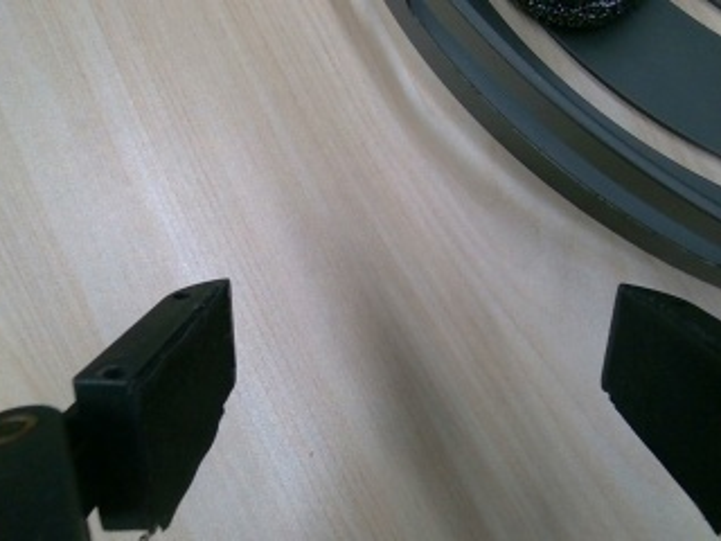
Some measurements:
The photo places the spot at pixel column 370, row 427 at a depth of 14.4 centimeters.
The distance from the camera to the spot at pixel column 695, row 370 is 7.2 centimeters.
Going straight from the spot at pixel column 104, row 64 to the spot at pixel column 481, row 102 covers 12.1 centimeters.
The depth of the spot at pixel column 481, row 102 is 13.7 centimeters.
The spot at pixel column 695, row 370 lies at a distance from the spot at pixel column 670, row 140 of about 9.7 centimeters.
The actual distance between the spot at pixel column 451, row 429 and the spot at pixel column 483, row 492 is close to 2.0 centimeters.
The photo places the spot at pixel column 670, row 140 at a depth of 14.1 centimeters.
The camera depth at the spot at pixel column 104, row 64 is 16.0 centimeters.
